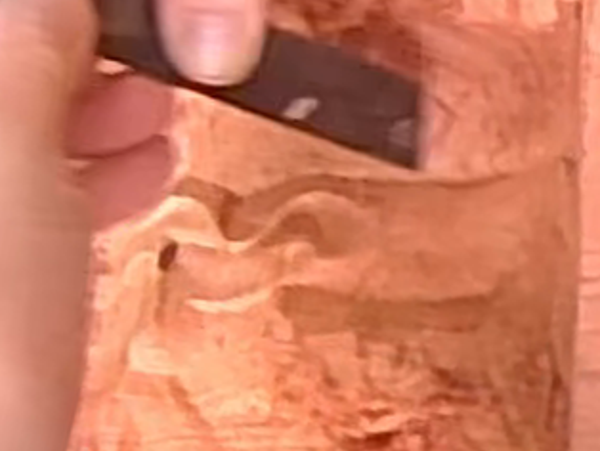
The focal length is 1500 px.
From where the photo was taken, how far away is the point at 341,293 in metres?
0.340

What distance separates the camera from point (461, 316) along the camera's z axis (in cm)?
33.0

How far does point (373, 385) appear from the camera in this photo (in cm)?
33.0

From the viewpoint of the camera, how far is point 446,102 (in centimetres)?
34.5

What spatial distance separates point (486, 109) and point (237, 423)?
93mm

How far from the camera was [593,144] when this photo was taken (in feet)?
0.934

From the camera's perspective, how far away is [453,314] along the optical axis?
13.02 inches

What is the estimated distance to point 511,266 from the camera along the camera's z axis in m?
0.325

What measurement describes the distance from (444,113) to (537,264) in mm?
46

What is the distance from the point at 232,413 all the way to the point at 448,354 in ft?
0.195

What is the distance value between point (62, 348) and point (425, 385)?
0.122 m

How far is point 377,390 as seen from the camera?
330 millimetres

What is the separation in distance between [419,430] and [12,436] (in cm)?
13.9

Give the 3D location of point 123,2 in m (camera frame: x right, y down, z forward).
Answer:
(-0.034, -0.043, 0.294)

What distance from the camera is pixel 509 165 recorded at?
13.13 inches

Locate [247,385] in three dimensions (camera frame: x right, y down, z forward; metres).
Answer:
(-0.012, 0.037, 0.353)

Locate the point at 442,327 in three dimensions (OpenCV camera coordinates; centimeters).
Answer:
(3.1, 2.2, 32.8)
